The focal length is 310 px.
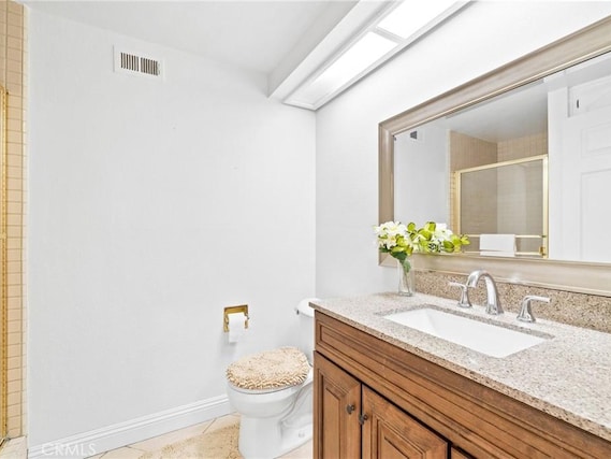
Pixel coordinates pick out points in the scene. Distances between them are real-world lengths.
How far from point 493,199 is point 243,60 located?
1.69m

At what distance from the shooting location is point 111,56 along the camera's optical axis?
1.72m

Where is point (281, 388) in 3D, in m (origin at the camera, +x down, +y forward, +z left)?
(0.78, 1.50, 0.12)

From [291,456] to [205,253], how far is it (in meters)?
1.24

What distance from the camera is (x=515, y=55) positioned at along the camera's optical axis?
1.13 m

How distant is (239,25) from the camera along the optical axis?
1672 millimetres

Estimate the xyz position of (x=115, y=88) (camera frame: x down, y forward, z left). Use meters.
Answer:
(-0.79, 1.72, 1.07)

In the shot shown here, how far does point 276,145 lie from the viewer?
2193mm

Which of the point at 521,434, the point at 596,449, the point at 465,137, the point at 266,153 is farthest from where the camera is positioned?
the point at 266,153

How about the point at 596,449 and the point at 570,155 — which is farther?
the point at 570,155

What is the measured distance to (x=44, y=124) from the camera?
157 cm

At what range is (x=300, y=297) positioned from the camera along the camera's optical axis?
2.28 meters

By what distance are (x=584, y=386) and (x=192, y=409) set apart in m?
1.97

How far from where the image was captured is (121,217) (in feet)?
5.70

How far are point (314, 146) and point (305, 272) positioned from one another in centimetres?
96

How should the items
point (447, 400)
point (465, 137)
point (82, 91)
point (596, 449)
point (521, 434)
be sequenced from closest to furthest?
point (596, 449) < point (521, 434) < point (447, 400) < point (465, 137) < point (82, 91)

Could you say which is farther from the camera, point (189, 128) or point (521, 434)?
point (189, 128)

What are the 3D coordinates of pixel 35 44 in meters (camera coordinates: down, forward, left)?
(-0.94, 1.56, 1.37)

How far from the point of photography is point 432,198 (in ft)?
4.91

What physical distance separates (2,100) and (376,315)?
1.98 meters

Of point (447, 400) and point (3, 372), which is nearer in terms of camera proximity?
point (447, 400)

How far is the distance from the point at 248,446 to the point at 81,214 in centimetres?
150

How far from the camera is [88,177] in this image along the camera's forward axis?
166 cm
